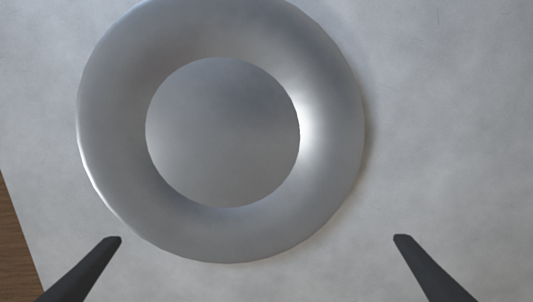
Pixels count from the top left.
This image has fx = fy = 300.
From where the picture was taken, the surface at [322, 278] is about 26.6 cm away.
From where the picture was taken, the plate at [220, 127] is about 22.2 cm away.
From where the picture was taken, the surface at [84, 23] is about 20.6 cm away.
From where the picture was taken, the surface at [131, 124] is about 21.8 cm away.
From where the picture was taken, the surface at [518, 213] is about 24.7 cm away.
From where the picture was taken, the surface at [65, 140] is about 23.0 cm away.
